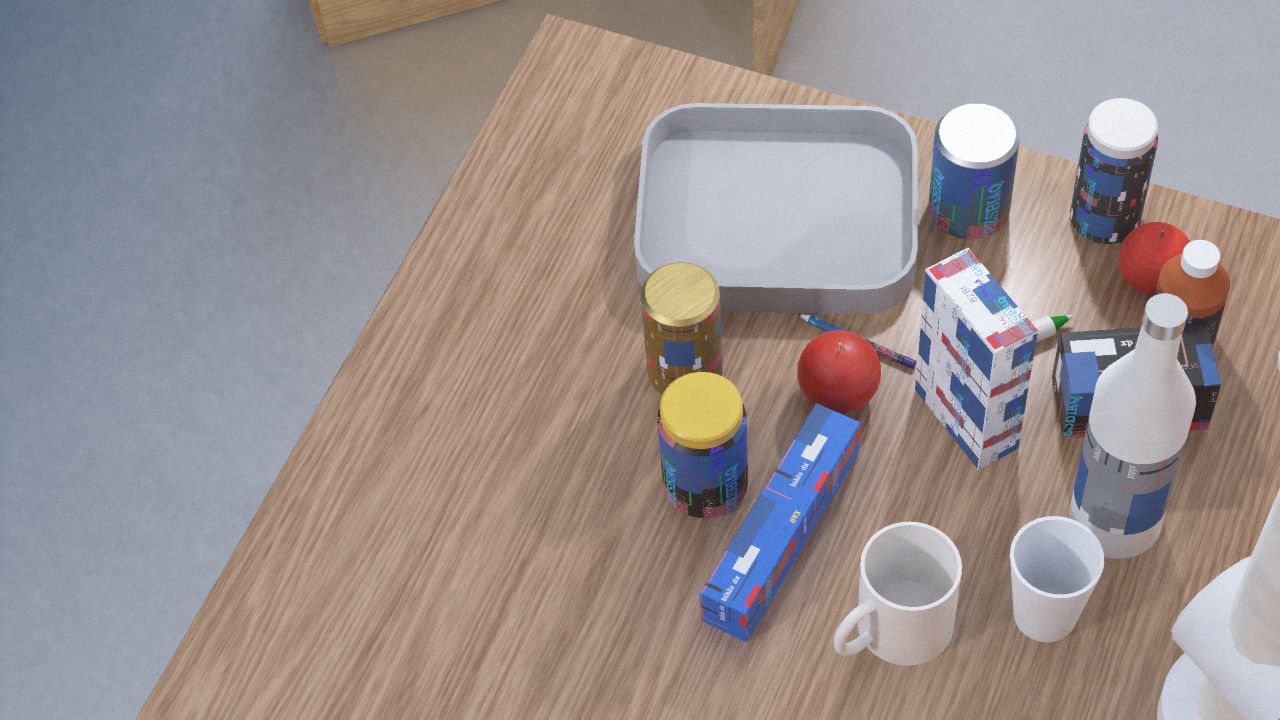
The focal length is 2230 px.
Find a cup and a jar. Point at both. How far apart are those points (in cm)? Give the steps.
Cup: at (1053, 570), depth: about 180.1 cm
Jar: at (1114, 170), depth: about 192.1 cm
Offset in the image plane: about 34.1 cm
Depth offset = 192.1 - 180.1 = 12.0 cm
Straight-line distance = sqrt(offset in the image plane^2 + depth offset^2) = sqrt(34.1^2 + 12.0^2) = 36.1 cm
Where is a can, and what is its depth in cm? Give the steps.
Pixel: (681, 323)
Edges: (677, 262), (687, 373)
Apparent span = sqrt((687 - 677)^2 + (373 - 262)^2) = 111 px
True span: about 9.7 cm
Depth = focal length * true span / apparent span = 2230 * 9.7 / 111 = 194.9 cm
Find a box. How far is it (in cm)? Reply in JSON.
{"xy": [974, 357], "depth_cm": 178.4}
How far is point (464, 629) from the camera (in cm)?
183.2
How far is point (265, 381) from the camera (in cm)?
296.6
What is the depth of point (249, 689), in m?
1.812
